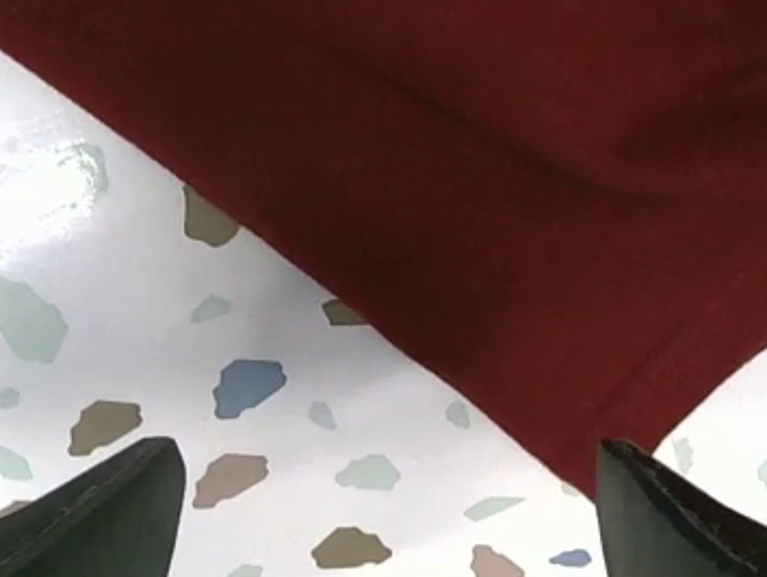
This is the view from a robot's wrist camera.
Estimate how far the maroon cloth at pixel (555, 68) sits to the left or right of the gripper tips. In inches, please. -> 1.2 right
What is the distance between the camera and the maroon cloth at pixel (555, 68)? In inches, please. Leave out the unit. -> 6.2
